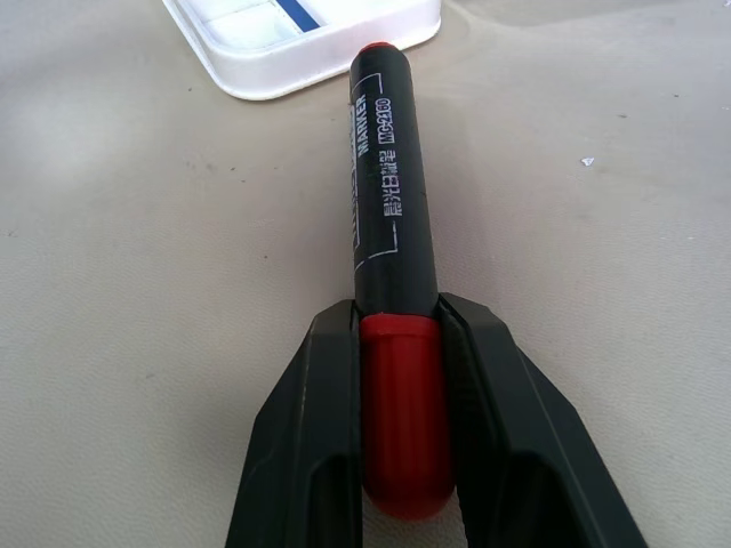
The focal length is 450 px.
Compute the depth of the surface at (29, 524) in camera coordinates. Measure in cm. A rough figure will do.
roughly 9 cm

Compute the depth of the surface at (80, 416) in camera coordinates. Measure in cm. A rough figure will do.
roughly 10 cm

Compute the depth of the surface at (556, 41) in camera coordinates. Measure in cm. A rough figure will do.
roughly 16 cm

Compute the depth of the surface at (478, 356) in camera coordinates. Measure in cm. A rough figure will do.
roughly 7 cm

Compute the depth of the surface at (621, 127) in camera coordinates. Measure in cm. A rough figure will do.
roughly 13 cm

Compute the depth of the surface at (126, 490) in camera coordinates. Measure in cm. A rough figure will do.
roughly 9 cm

